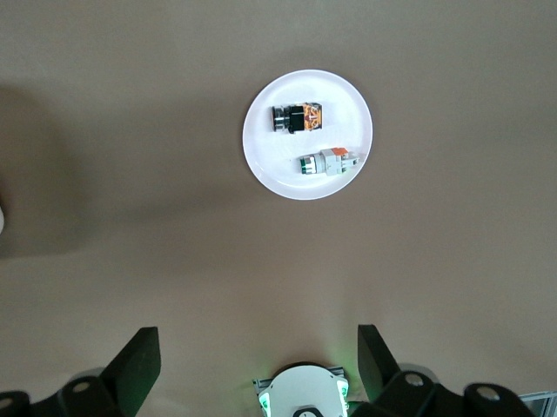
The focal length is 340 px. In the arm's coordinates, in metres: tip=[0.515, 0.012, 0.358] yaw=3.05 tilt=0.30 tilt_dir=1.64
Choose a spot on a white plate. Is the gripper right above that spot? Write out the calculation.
White plate: at (273, 152)
Spot straight below the gripper: (258, 153)
Gap right in the image ~ 0.023 m
Gap up in the image ~ 0.000 m
Image right, in the arm's axes = (cos(yaw), sin(yaw)) = (cos(3.05), sin(3.05)) = (-0.996, 0.091)
Image up, in the arm's axes = (-sin(yaw), cos(yaw)) = (-0.091, -0.996)
Move = gap right * image right + gap up * image up = 0.023 * (-0.996, 0.091) + 0.000 * (-0.091, -0.996) = (-0.023, 0.002) m
Target = tip + move = (0.515, 0.012) + (-0.023, 0.002) = (0.492, 0.014) m
Distance to move = sqrt((-0.023)**2 + 0.002**2) = 0.023 m
Lined up (within 0.02 m)? 0.023 >= 0.02, so no
